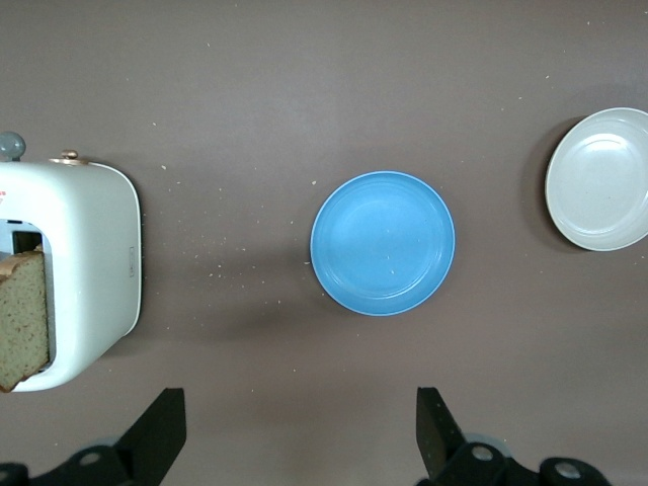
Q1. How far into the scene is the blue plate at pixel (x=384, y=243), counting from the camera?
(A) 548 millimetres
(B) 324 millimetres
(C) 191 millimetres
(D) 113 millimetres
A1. A

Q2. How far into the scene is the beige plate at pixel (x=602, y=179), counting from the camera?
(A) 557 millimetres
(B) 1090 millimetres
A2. A

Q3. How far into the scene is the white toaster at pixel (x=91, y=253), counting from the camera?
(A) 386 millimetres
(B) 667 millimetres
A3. A

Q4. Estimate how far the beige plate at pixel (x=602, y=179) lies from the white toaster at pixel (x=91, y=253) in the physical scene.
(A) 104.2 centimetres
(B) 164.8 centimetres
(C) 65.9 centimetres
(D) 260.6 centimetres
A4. C

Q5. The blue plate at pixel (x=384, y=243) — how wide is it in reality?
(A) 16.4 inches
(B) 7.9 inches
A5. B

